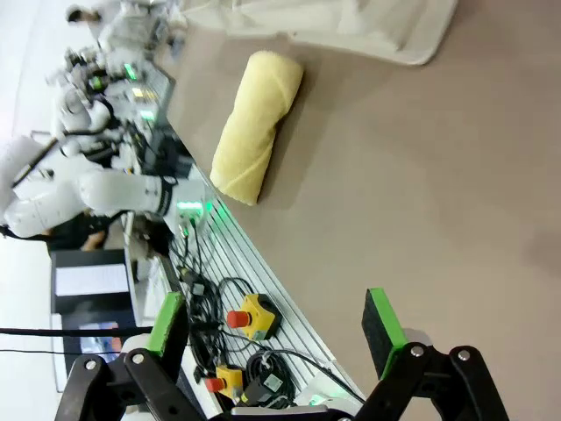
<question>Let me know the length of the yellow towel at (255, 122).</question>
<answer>21.2 cm</answer>
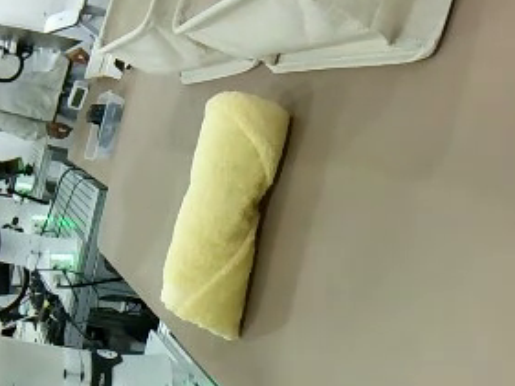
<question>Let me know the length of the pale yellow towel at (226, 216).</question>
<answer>21.2 cm</answer>
